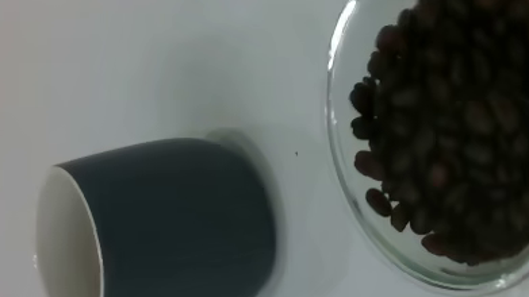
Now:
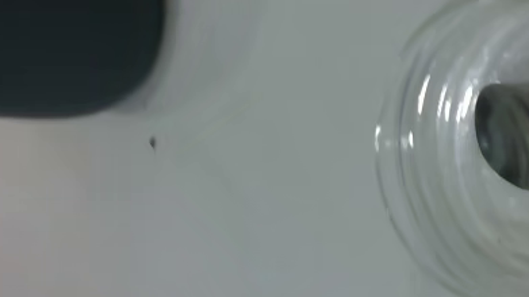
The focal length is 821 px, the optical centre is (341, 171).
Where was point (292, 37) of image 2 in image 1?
[379, 264]
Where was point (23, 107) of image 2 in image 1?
out of view
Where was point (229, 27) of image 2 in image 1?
[328, 251]
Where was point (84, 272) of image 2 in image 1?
out of view
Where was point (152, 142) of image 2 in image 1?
out of view
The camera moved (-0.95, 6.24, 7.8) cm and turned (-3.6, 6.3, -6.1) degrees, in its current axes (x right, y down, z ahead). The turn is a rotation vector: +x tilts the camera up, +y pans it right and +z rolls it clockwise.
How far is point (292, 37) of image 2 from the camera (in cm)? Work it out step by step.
In image 1: (379, 264)
Lens distortion: small
Without the rotation = (379, 264) rotated by (3.6, -6.3, 6.1) degrees = (281, 211)
Disparity in y = 211 - 37 = 174 px
Pixels from centre = 211 - 171 = 40 px
Depth = (focal length * move down - pixels from centre * move ahead) / disparity = (821 * 6.24 - 40 * 7.8) / 174 = (5123.04 - 312) / 174 = 4811.04 / 174 = 27.6 cm
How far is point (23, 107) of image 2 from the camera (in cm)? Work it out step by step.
In image 1: out of view, so can't triangulate
Depth by eye ≈ 30.3 cm
